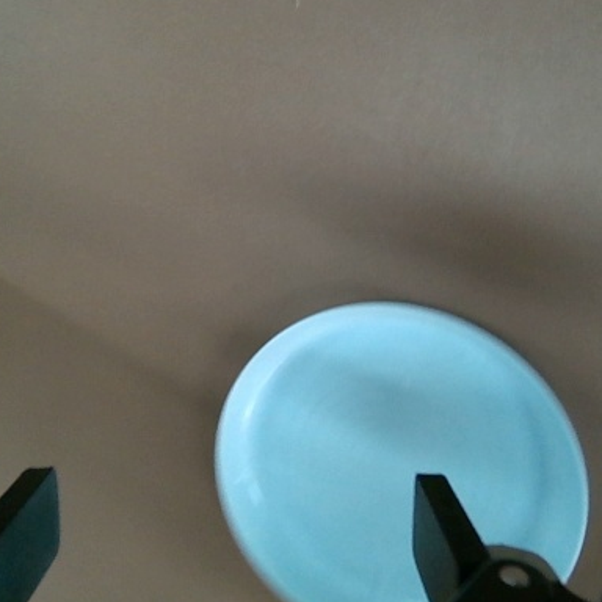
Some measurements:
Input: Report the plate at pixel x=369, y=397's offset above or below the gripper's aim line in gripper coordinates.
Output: down 1.0 inches
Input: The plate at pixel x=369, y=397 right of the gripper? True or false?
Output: true
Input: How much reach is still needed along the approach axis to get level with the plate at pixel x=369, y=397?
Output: 6.0 inches
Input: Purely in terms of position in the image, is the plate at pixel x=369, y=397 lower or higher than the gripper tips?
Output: higher
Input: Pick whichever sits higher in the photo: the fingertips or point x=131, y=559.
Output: the fingertips
